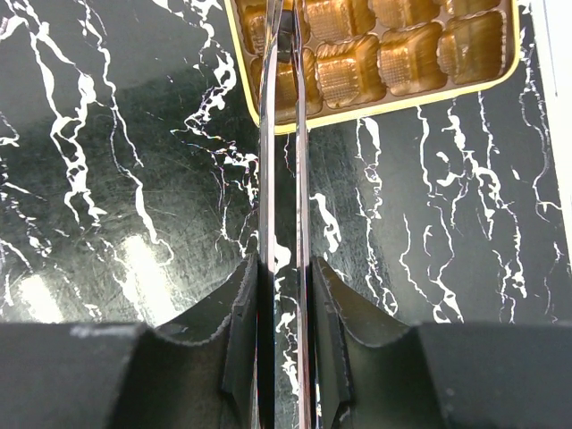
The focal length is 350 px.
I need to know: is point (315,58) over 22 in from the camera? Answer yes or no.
No.

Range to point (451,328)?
3.4 cm.

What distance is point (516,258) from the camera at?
31.8 cm.

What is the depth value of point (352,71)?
26.9 cm.

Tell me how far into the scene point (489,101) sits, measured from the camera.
28.9 cm.

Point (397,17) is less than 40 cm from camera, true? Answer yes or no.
Yes.

